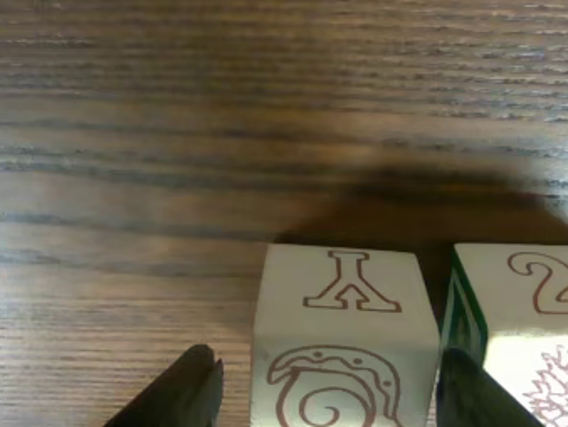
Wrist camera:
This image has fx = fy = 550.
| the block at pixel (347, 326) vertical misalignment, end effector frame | up: 0.012 m |
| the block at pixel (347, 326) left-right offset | right: 0.004 m |
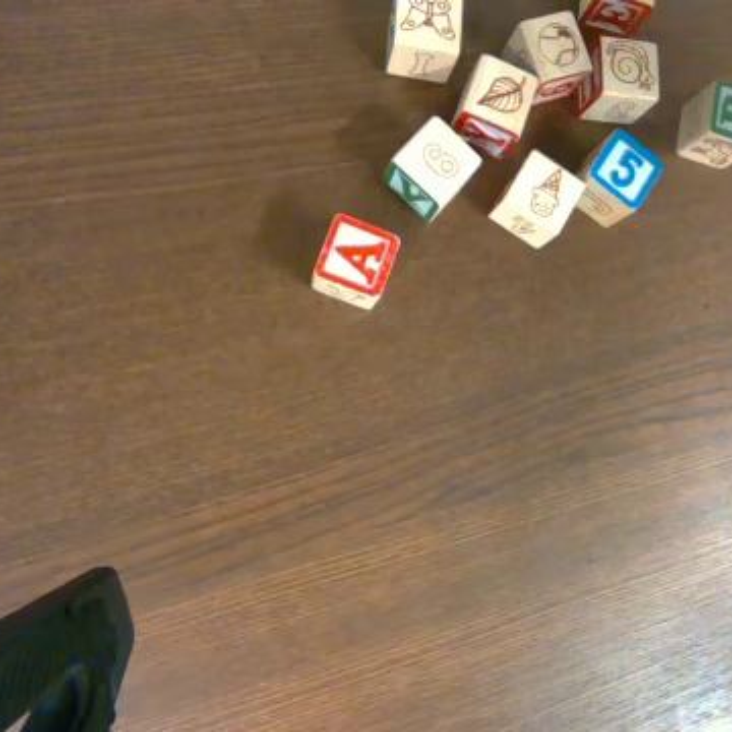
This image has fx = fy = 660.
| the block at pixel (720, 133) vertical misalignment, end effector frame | up: 0.033 m |
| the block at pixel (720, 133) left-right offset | right: 0.132 m |
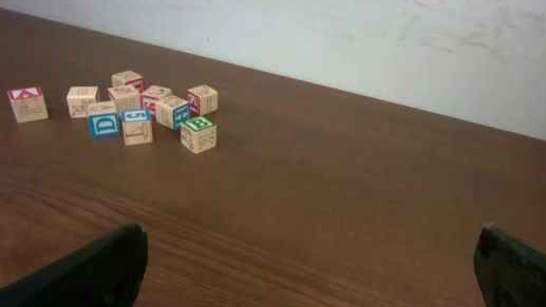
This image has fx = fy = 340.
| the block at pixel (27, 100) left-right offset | left: 0.331 m |
